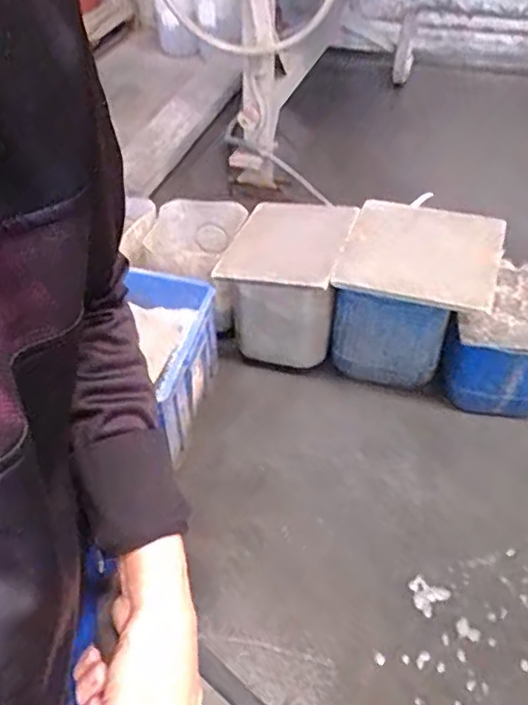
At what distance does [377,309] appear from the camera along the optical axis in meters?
1.535

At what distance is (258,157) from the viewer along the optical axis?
2.267m

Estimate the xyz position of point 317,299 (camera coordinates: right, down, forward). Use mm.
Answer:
(134, -133, 1563)

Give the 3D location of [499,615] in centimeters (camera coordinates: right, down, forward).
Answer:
(48.4, 54.0, 130.7)

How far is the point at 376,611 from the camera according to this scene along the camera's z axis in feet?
4.316

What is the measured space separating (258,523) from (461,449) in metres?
0.543

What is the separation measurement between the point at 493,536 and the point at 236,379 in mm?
742

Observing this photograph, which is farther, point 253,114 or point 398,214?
point 253,114

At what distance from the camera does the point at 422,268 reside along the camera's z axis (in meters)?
1.454

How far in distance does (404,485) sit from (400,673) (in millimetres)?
439

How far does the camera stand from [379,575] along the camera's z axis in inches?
54.11

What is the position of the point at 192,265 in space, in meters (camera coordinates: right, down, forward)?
(-0.194, -0.237, 1.695)

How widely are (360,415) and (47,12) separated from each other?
157.1 centimetres

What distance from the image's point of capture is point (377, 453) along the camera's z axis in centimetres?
162.3

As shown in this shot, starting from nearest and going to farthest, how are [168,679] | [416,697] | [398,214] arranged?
[168,679]
[416,697]
[398,214]

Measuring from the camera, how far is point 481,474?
1525 mm

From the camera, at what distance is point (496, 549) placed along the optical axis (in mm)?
1397

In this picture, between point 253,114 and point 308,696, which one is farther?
point 253,114

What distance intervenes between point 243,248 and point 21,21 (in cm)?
151.6

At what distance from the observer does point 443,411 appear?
1663mm

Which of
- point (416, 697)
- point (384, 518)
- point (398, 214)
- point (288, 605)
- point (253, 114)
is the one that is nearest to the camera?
point (416, 697)

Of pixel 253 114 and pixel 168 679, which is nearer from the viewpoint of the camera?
pixel 168 679

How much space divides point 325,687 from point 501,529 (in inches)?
20.94
